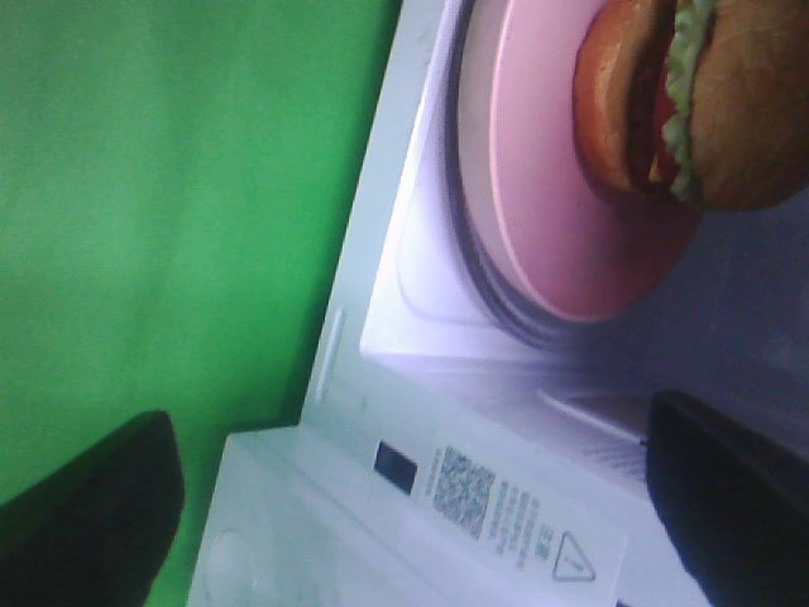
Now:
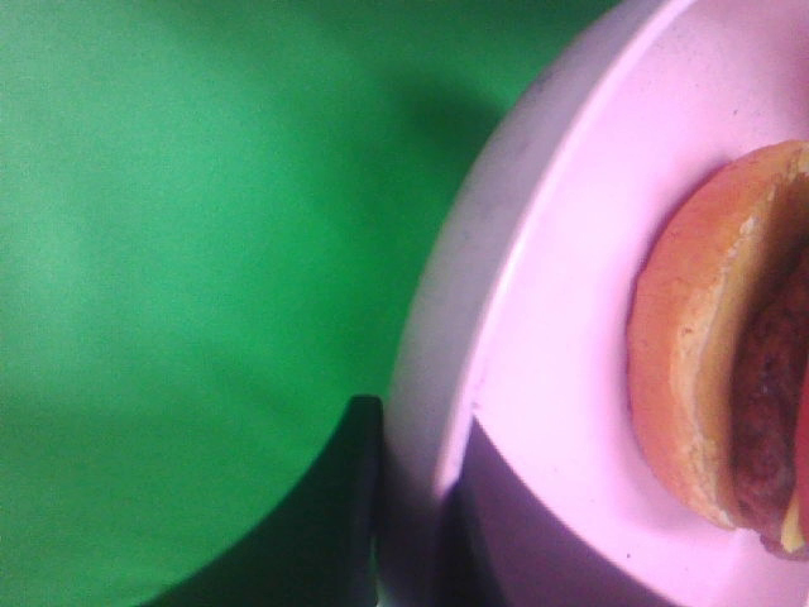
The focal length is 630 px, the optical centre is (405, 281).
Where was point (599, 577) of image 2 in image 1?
on the gripper
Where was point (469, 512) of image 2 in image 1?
on the gripper
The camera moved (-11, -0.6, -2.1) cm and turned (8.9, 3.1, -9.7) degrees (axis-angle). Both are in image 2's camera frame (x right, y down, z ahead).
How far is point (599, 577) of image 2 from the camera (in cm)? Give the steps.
In image 1: it moves with the camera, so can't triangulate
Depth ≈ 6.8 cm
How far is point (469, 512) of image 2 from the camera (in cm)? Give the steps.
In image 1: it moves with the camera, so can't triangulate
Depth ≈ 8.0 cm
